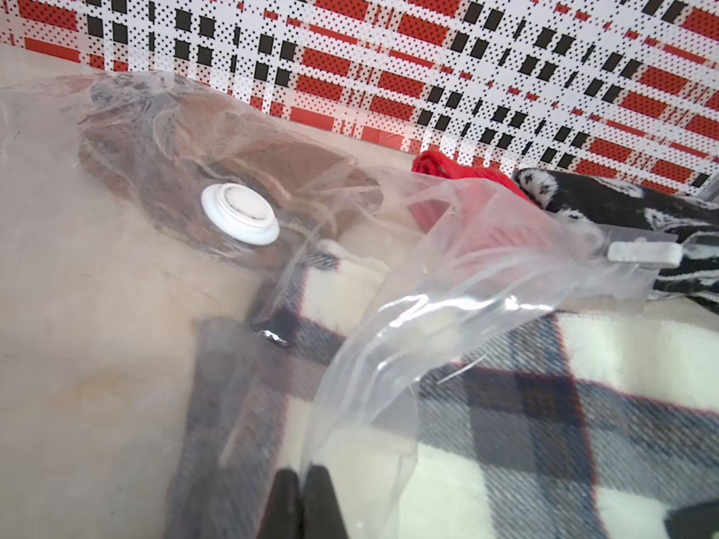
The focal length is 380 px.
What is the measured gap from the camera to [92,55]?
18.16 inches

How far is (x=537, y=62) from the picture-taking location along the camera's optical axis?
1.965 feet

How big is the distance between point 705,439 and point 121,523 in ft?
0.81

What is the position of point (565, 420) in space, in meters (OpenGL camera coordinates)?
(0.092, -0.066, -0.194)

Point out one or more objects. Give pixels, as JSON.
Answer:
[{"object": "vacuum bag", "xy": [444, 289]}]

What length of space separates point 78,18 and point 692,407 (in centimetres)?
66.0

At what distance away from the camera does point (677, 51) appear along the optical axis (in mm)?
623

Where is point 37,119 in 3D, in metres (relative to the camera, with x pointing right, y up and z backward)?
(-0.302, 0.133, -0.313)

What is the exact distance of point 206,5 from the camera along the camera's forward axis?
463 millimetres

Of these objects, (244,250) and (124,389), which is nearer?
(124,389)

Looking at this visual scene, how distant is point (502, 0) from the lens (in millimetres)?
539

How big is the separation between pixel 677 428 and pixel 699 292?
1.310 feet

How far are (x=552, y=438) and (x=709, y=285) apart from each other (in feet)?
1.39

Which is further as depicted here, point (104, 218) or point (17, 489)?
point (104, 218)

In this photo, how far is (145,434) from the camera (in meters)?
0.17

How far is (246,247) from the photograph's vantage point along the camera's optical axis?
268 millimetres

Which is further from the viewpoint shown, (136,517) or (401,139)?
(401,139)

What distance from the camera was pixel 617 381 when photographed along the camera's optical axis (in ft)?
0.65
